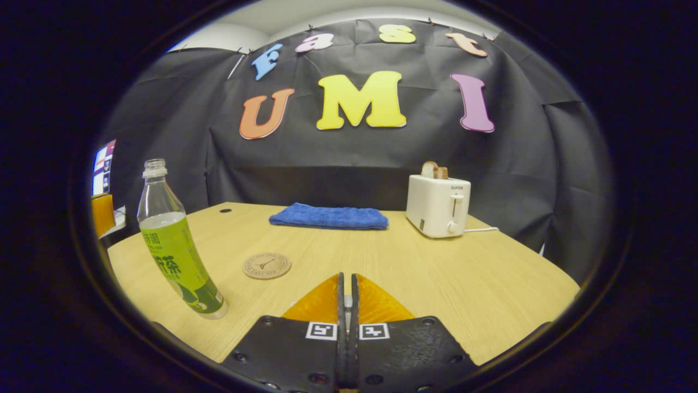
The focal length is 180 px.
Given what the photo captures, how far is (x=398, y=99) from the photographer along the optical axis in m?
0.55

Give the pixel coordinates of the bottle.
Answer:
(176, 257)

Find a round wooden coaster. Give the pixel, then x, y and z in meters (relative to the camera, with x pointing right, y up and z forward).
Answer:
(266, 265), at (-0.153, -0.132, 0.265)

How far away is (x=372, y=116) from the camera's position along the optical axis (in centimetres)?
59.5

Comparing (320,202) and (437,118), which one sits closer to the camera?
(437,118)

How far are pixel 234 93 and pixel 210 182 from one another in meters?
0.66

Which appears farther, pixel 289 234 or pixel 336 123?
pixel 336 123

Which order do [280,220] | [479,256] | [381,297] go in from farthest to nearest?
[280,220], [479,256], [381,297]

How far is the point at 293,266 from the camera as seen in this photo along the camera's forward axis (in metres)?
0.28

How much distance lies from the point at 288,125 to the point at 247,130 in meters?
0.25

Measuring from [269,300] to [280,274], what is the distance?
66 mm

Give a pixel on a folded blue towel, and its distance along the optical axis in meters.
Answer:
[329,215], 0.541 meters

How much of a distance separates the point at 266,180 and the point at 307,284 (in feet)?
2.07

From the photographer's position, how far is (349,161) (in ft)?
2.10

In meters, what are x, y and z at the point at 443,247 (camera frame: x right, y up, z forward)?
(0.218, -0.125, 0.356)

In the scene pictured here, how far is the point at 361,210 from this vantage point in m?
0.60

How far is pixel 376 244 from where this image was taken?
1.287 feet

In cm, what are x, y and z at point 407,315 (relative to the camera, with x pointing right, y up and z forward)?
(3.3, -7.6, 7.7)

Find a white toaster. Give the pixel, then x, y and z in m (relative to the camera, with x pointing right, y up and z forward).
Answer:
[438, 206], at (0.214, -0.015, 0.389)

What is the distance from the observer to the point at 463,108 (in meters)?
0.47

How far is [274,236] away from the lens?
406 millimetres
